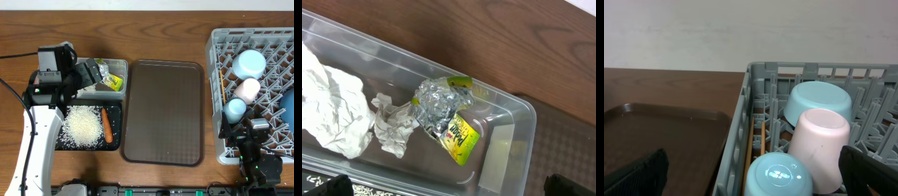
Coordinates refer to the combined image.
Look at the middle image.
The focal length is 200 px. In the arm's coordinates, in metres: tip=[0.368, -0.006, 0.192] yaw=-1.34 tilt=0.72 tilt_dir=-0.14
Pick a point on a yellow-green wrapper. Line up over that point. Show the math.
Yellow-green wrapper: pixel (458, 138)
Going straight down, the gripper lands at: (403, 165)
Gap right in the image ≈ 0.076 m
Gap up in the image ≈ 0.039 m
Image right, in the arm's axes = (cos(yaw), sin(yaw)) = (cos(-1.34), sin(-1.34)) = (0.229, -0.973)
Image up, in the arm's axes = (-sin(yaw), cos(yaw)) = (0.973, 0.229)
Move = gap right × image right + gap up × image up = 0.076 × (0.229, -0.973) + 0.039 × (0.973, 0.229) = (0.055, -0.065) m
New position = tip + move = (0.368, -0.006) + (0.055, -0.065) = (0.423, -0.071) m
Length of the move = √(0.055² + (-0.065)²) = 0.085 m
Lined up to begin with (within 0.02 m)? 0.085 ≥ 0.02, so no
